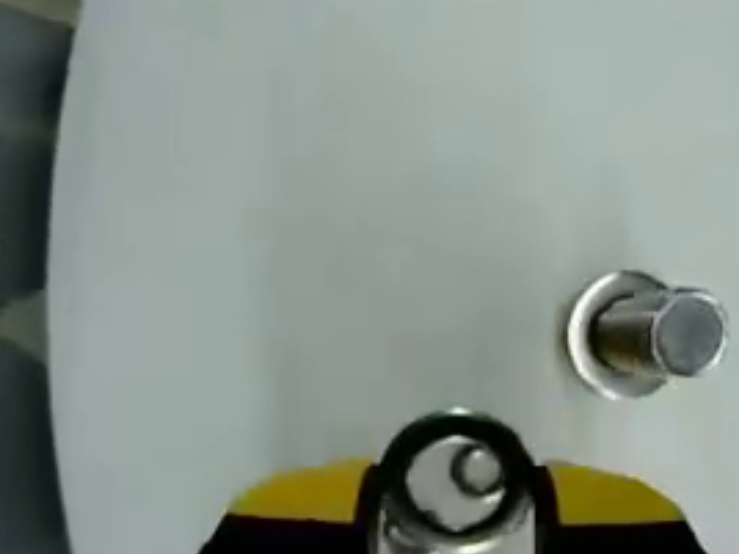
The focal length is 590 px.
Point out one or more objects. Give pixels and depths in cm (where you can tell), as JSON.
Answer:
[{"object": "upright silver bolt", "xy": [649, 332], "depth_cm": 10.3}, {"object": "dark ring washer", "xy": [459, 428]}]

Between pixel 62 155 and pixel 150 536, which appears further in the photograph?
pixel 62 155

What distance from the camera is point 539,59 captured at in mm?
178

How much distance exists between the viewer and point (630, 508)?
8.4 centimetres

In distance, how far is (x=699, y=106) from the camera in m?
0.166

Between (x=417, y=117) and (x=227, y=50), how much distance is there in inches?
3.06

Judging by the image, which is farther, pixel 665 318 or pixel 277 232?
pixel 277 232

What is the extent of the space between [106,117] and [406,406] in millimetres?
157

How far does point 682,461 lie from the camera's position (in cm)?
15.8

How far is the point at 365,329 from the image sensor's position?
7.13 inches

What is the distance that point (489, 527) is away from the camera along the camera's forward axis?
12.9 centimetres

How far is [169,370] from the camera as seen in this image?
7.60 inches

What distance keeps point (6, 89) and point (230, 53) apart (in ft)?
0.338

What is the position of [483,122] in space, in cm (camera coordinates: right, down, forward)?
(3.6, -4.9, 18.0)

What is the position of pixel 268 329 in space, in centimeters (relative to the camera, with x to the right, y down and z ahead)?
(-3.3, 1.7, 18.7)

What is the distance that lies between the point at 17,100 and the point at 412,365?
0.194 metres

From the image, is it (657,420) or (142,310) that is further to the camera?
(142,310)

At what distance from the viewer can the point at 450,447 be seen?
0.172 metres
